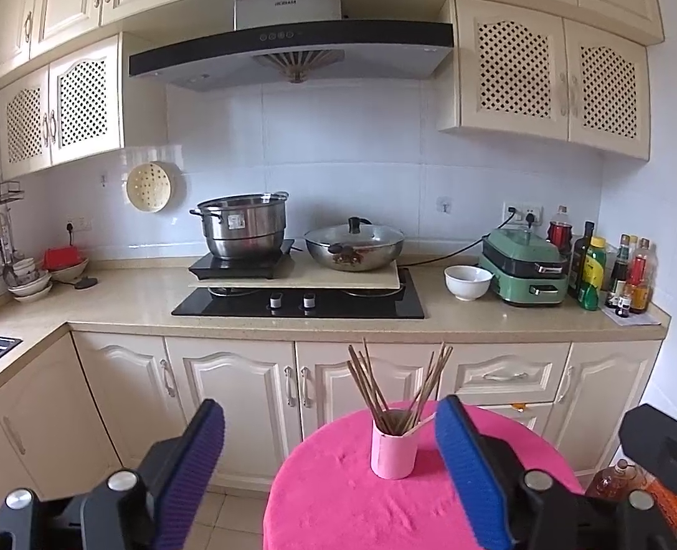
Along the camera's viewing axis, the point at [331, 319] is 1.06 m out.
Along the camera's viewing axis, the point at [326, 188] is 1.47 m out.
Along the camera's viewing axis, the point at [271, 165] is 1.45 m out.
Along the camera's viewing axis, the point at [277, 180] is 1.47 m out.
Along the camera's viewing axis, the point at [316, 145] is 1.42 m out.
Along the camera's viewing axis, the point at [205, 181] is 1.49 m out.
